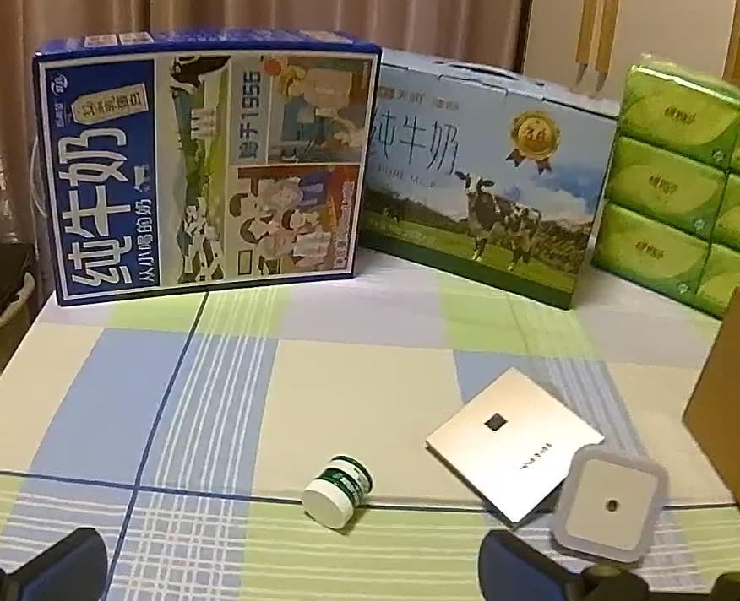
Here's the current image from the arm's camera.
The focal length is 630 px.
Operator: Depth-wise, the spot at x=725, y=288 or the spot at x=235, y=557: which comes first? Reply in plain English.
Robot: The spot at x=235, y=557 sits closer.
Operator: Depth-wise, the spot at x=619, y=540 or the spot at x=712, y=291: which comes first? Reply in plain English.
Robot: The spot at x=619, y=540 sits closer.
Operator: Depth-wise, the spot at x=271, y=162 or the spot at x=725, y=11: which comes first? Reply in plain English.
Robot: The spot at x=271, y=162 sits closer.
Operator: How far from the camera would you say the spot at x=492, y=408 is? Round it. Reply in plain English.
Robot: Around 42cm.
